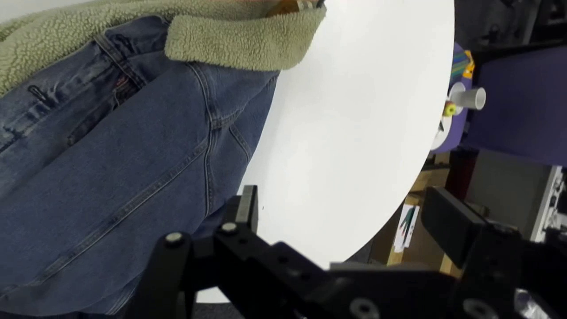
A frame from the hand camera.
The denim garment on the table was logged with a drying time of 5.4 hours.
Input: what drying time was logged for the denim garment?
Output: 5.4 hours
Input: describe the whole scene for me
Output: A blue denim garment with fleecy trim lies on a white rounded tabletop, filling the left side of the view. Black gripper parts show along the bottom edge. On the right, past the table edge, there's a cluttered background with a purple panel, a white cup-like item and some cardboard.
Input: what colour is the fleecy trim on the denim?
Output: The fleecy trim is a pale olive green.
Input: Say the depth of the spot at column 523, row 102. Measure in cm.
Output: Maybe 123.2 cm.
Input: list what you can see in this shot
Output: A denim garment with fleecy trim, a white tabletop, black gripper parts, a purple panel, a white cup-like item and some cardboard.
